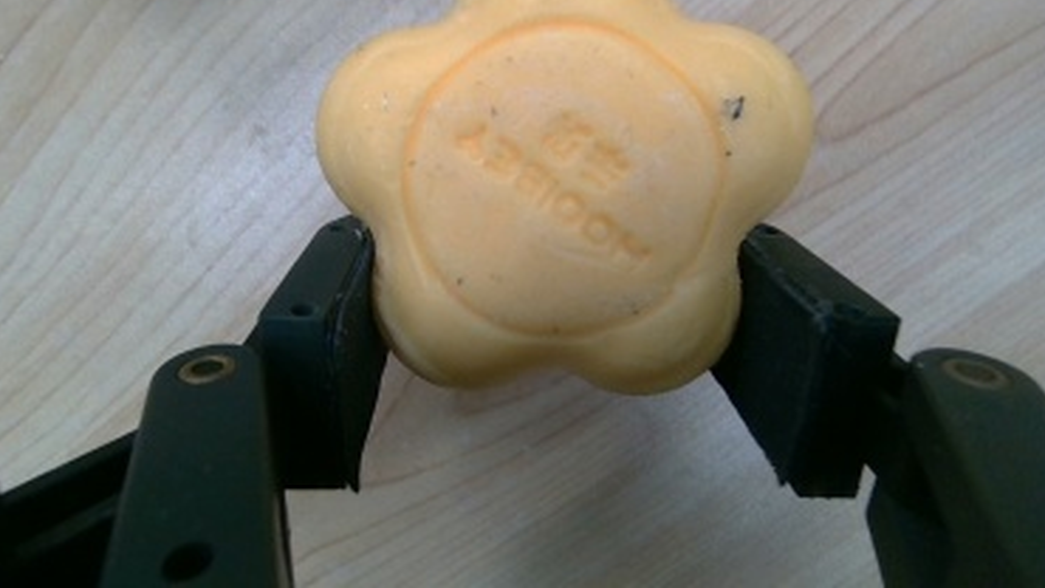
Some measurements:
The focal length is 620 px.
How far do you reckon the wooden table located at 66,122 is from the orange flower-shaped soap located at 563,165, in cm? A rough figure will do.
12cm.
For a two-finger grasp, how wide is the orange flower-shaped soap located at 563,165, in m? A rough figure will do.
0.06m.
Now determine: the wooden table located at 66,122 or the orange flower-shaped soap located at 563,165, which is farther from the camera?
The wooden table.
